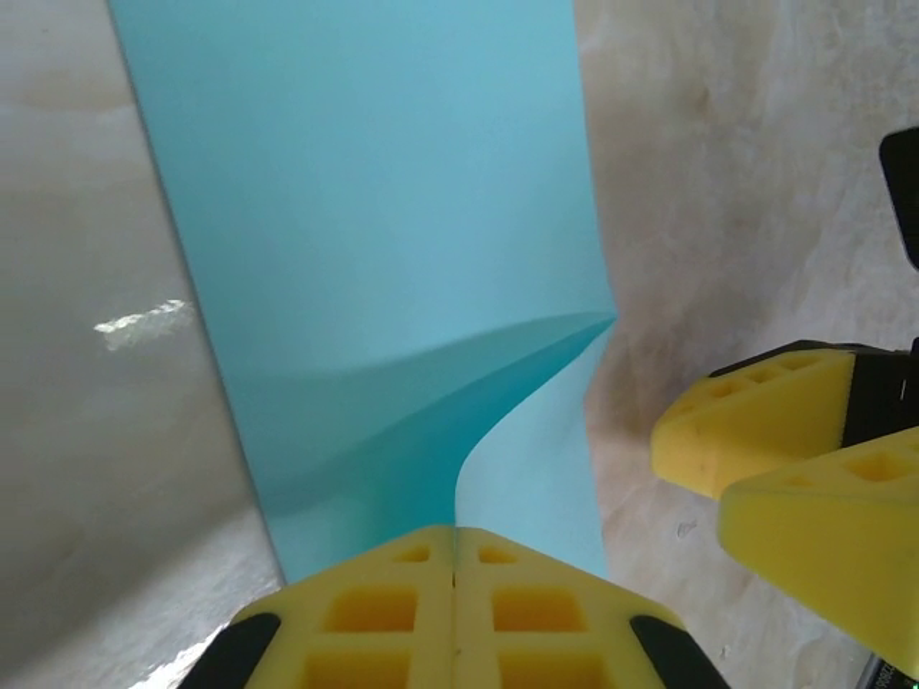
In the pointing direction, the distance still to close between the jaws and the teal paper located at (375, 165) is 5 centimeters.
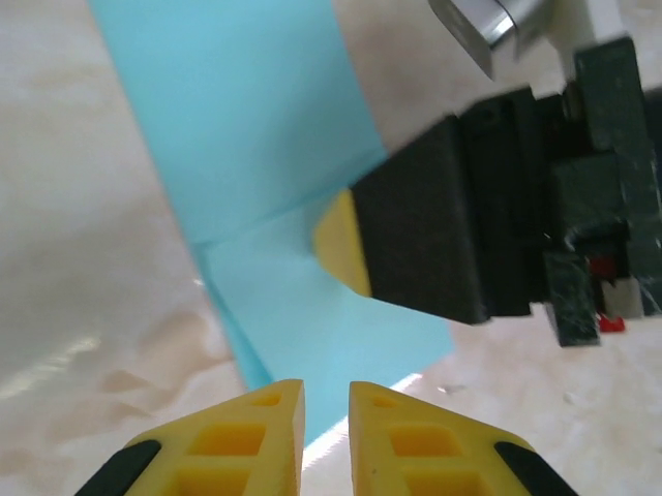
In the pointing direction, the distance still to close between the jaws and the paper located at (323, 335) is 7 centimeters.
